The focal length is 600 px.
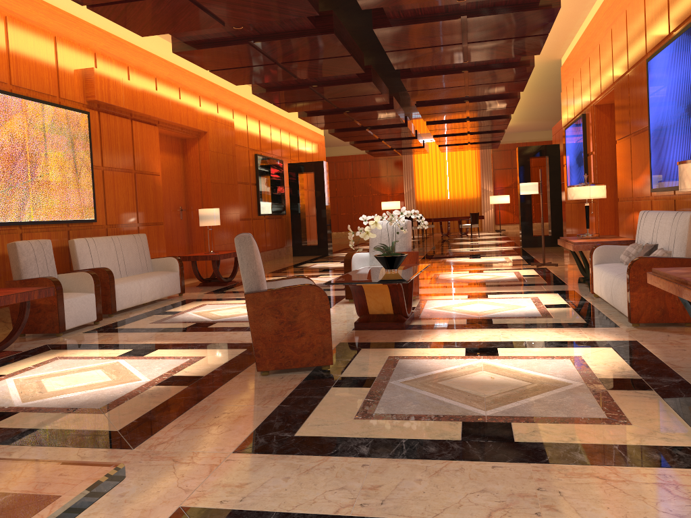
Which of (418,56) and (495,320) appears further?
(418,56)

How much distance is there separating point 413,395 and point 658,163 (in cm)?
438

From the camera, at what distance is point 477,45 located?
820 centimetres

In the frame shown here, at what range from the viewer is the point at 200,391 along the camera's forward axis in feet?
12.3

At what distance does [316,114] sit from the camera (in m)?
13.3

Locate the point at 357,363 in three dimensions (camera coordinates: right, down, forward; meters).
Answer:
(0.08, 0.91, 4.25)

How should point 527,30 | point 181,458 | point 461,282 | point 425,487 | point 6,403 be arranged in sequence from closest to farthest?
point 425,487 < point 181,458 < point 6,403 < point 527,30 < point 461,282

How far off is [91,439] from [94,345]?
2572 millimetres

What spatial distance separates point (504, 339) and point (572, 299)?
2.20 metres

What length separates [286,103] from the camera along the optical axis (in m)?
11.7

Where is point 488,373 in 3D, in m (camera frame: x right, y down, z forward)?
(0.92, 0.89, 3.82)

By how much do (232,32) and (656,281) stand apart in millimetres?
5668

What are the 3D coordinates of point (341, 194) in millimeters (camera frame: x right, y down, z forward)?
(-171, -1864, 27498)

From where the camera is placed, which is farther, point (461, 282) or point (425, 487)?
point (461, 282)

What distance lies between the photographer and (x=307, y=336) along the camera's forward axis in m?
4.04

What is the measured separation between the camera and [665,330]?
479 cm

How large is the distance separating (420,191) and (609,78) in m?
18.2

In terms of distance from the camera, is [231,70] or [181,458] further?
[231,70]

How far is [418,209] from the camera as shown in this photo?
2670 cm

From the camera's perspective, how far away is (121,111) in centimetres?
870

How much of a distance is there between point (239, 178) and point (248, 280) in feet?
30.3

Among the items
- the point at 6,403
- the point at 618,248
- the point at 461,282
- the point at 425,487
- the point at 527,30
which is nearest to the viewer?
the point at 425,487

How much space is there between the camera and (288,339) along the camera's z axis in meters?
4.02
